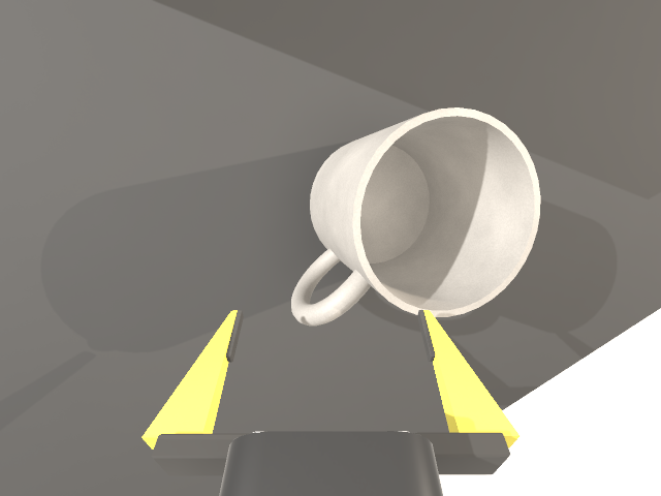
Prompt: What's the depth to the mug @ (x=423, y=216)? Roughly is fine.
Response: 23 cm.

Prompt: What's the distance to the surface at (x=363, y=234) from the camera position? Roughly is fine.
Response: 22 cm.

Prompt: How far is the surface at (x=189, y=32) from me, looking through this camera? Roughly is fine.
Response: 18 cm.

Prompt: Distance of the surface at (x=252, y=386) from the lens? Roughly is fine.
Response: 23 cm.

